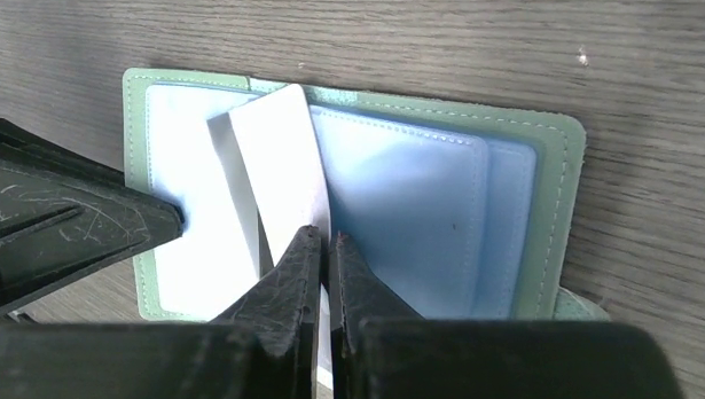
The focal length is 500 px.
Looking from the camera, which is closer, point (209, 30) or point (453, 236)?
point (453, 236)

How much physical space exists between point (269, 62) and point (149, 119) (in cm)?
5.9

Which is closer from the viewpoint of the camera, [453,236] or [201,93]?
[453,236]

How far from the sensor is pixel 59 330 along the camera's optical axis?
3.4cm

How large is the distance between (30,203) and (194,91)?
0.228 feet

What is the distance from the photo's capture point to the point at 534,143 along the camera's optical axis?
0.115 m

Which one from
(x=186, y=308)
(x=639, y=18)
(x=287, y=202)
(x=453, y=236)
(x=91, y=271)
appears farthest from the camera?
(x=186, y=308)

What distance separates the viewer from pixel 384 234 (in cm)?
14.1

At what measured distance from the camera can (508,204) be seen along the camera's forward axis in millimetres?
120

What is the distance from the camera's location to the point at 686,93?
3.84 inches

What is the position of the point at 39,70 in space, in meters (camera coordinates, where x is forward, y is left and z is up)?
(0.243, 0.159, 0.065)

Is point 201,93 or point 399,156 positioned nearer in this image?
point 399,156

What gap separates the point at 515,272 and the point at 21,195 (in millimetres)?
162

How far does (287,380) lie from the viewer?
4.8 cm

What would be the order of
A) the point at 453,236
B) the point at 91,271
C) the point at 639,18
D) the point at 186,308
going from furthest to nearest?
the point at 186,308 > the point at 91,271 > the point at 453,236 > the point at 639,18

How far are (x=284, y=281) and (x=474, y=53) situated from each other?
69 mm

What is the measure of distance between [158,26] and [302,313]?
0.141 meters

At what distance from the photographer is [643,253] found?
0.110 meters

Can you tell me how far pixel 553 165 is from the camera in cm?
11.4

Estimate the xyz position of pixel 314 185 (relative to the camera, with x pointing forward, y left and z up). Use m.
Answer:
(0.151, 0.012, 0.004)

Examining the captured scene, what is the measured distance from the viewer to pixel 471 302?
0.131 m

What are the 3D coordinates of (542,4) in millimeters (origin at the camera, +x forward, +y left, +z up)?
(107, -41, 42)

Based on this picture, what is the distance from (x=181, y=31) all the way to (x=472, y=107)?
112mm
